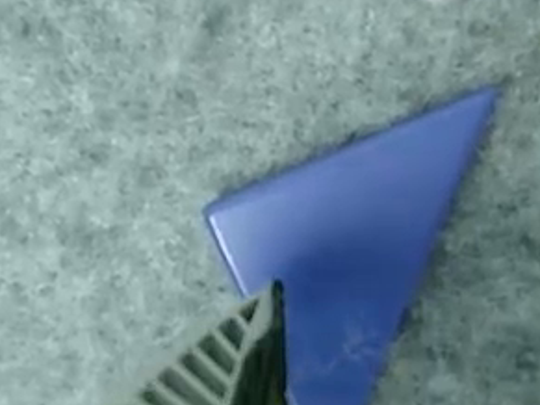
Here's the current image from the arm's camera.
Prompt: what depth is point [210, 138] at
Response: approximately 137 millimetres

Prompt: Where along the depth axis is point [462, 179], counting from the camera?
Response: approximately 134 millimetres

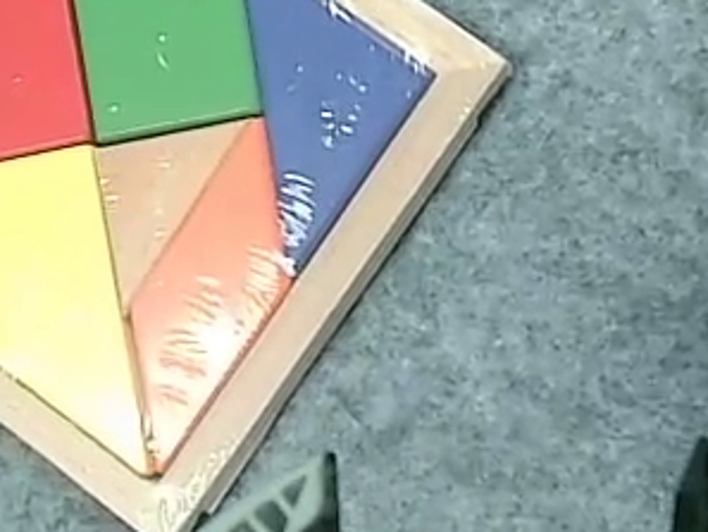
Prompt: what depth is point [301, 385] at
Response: approximately 221 millimetres

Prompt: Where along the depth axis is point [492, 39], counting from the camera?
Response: approximately 213 millimetres

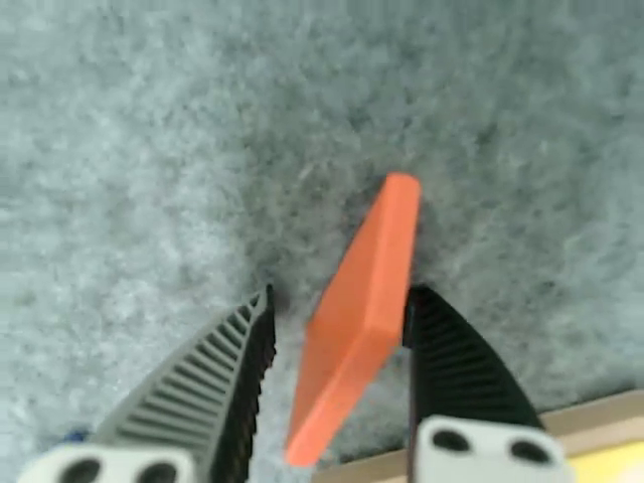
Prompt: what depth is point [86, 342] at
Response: approximately 117 millimetres

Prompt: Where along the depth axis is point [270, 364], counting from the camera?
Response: approximately 115 millimetres

